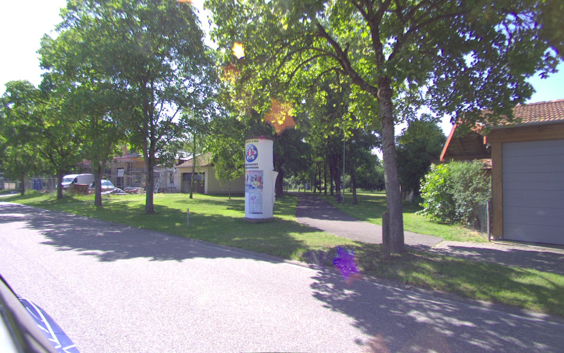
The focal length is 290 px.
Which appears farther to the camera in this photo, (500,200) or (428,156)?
(428,156)

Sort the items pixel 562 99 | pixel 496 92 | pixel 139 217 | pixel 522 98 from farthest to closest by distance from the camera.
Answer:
pixel 139 217, pixel 562 99, pixel 496 92, pixel 522 98

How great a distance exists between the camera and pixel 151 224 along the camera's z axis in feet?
37.5

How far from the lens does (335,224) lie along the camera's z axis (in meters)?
11.4

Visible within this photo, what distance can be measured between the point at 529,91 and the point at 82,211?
20.3m

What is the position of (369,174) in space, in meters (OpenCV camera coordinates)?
(7.35, -0.08, 23.53)

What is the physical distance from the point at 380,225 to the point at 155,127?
10.5 metres

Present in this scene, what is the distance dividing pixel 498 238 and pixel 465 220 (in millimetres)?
2088

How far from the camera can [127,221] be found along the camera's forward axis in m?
12.6

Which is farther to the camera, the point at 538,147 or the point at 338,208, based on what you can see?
the point at 338,208

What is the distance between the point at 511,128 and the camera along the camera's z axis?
798cm

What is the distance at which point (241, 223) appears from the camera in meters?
11.5

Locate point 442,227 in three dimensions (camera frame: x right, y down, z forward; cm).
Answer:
(584, 178, 1040)

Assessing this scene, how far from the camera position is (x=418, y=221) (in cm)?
1212

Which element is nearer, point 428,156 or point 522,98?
point 522,98

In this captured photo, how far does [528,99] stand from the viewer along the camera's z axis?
6564 millimetres

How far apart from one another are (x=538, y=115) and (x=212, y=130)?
12114mm

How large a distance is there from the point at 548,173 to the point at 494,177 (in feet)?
3.75

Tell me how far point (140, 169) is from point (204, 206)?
28268mm

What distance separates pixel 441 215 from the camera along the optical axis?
11.5 meters

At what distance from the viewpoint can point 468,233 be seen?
9.16m

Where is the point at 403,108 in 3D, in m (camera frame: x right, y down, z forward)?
(4.05, -2.10, 9.47)

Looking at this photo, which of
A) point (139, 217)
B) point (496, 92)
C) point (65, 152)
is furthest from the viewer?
point (65, 152)
